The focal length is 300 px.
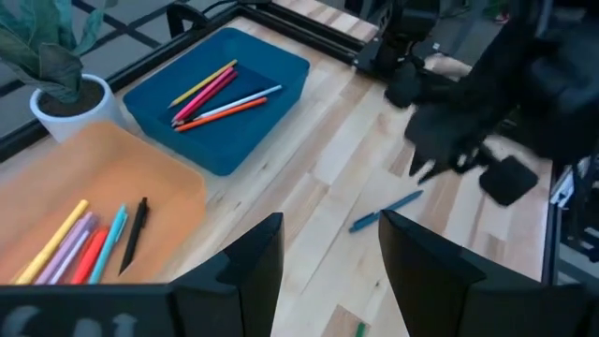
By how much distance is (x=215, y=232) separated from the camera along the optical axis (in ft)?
1.326

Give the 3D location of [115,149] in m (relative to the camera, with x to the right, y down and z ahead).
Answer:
(-0.267, -0.032, 0.430)

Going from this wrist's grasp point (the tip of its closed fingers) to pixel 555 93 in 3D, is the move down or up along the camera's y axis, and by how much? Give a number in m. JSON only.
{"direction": "up", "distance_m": 0.075}

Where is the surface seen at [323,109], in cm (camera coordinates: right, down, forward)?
(3.9, -11.5, 56.6)

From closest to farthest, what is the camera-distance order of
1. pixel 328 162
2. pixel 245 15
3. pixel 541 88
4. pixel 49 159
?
pixel 541 88 → pixel 49 159 → pixel 328 162 → pixel 245 15

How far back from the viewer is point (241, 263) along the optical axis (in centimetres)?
6.7

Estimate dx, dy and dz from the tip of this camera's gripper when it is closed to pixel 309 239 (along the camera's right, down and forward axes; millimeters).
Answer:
(-1, 73, 306)

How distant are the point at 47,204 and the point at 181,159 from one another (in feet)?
0.569

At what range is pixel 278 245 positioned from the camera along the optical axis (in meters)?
0.089

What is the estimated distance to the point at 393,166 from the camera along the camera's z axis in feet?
1.668

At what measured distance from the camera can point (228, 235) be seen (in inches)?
15.93

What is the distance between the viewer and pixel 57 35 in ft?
1.140

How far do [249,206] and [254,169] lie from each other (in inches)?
2.51

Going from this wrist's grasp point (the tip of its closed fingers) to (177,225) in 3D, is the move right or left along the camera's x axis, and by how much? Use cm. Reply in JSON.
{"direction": "left", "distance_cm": 16.2}

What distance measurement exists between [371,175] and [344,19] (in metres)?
0.476

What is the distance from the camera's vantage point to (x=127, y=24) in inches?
78.01

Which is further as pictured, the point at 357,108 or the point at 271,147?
the point at 357,108

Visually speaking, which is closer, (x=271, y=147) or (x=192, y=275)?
(x=192, y=275)

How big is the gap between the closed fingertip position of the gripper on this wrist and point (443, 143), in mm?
225

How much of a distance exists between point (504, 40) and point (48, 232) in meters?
0.542

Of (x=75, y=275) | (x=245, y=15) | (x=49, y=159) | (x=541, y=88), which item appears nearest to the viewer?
(x=541, y=88)

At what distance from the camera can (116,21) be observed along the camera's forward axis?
1987mm

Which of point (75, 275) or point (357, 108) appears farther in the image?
point (357, 108)

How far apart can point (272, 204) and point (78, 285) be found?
404 mm

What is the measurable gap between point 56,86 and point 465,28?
6.085ft

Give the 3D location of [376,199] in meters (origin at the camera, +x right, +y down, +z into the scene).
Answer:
(0.114, 0.043, 0.466)

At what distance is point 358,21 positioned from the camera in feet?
2.508
